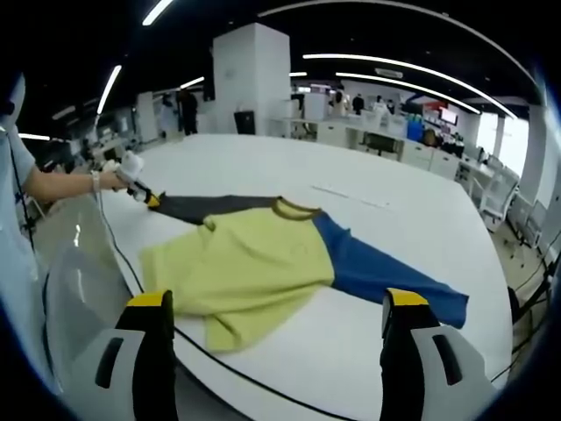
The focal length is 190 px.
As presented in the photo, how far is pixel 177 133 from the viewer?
4.357m

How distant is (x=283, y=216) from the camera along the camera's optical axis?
0.461 m

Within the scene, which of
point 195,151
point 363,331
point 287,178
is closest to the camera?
point 363,331

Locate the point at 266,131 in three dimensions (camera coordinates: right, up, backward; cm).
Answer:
(-19.2, 133.8, -290.8)

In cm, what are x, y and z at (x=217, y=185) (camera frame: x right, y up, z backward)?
(-21.1, 9.1, -63.0)

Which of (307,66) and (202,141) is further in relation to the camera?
(307,66)

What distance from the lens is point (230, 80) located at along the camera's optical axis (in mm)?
2569

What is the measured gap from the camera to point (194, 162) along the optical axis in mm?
880

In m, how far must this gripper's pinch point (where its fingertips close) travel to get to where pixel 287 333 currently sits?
0.156

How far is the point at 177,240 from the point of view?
0.384m

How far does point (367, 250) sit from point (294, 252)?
15.6 centimetres

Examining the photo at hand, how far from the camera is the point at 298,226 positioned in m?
0.427

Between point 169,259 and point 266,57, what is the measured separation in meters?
3.291

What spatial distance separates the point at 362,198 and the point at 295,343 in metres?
0.464

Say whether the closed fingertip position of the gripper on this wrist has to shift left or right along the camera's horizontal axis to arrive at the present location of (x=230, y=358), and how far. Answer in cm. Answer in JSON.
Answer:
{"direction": "left", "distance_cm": 7.6}

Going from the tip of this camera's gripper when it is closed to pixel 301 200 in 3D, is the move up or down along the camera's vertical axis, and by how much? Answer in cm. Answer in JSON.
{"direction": "up", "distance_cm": 8.6}

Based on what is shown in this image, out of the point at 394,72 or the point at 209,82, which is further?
the point at 394,72

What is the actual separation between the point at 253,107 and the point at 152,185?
2490 millimetres

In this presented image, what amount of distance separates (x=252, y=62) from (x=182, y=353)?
326.2 centimetres

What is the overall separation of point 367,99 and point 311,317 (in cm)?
747.0

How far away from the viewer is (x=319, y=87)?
4250mm

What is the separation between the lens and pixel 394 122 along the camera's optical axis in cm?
180.4

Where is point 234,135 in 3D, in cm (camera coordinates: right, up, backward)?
(-36.1, 63.6, -144.5)

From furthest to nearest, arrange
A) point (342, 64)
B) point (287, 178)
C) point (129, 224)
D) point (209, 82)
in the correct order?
point (342, 64) → point (209, 82) → point (287, 178) → point (129, 224)

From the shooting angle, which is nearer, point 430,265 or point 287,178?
point 430,265

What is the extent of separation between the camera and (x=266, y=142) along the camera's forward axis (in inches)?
45.95

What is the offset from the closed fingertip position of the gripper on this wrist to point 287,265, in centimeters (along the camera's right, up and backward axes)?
(0.8, -4.4, -20.2)
